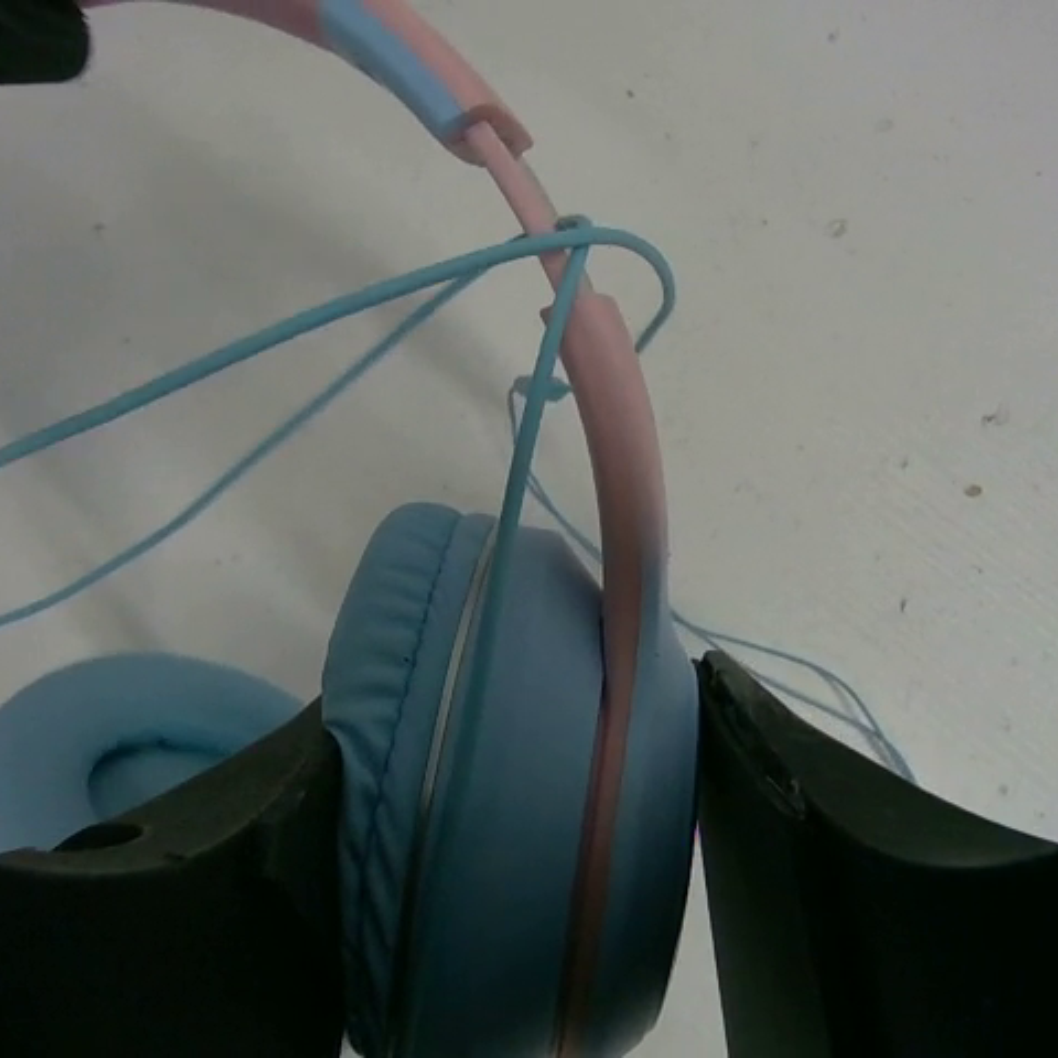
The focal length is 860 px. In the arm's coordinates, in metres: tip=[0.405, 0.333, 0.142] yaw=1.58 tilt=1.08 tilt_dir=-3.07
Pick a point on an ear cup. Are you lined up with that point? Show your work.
Ear cup: at (102, 737)
Going straight down, the gripper lands at: (527, 673)
Error right in the image ≈ -0.078 m
Error up in the image ≈ -0.010 m
Image right, in the arm's axes = (cos(yaw), sin(yaw)) = (cos(1.58), sin(1.58)) = (-0.009, 1.000)
Image up, in the arm's axes = (-sin(yaw), cos(yaw)) = (-1.000, -0.009)
Move = error right × image right + error up × image up = -0.078 × (-0.009, 1.000) + (-0.010) × (-1.000, -0.009) = (0.011, -0.078) m
Goal = tip + move = (0.405, 0.333) + (0.011, -0.078) = (0.416, 0.255) m
Length of the move = √(0.011² + (-0.078)²) = 0.079 m
Lined up (within 0.02 m)? 0.079 ≥ 0.02, so no
